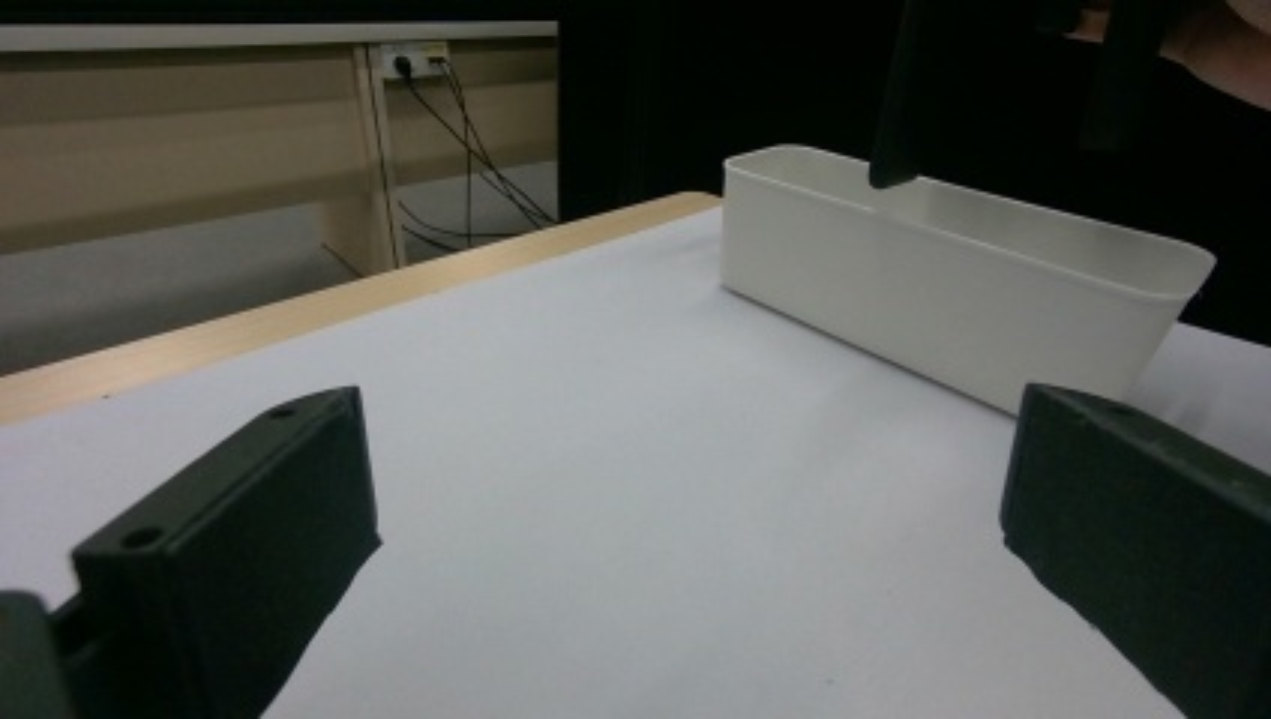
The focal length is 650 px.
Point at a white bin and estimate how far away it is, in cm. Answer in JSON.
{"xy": [1002, 292], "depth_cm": 35.0}
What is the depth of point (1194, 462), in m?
0.068
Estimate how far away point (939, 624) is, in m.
0.260
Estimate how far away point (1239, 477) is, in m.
0.065
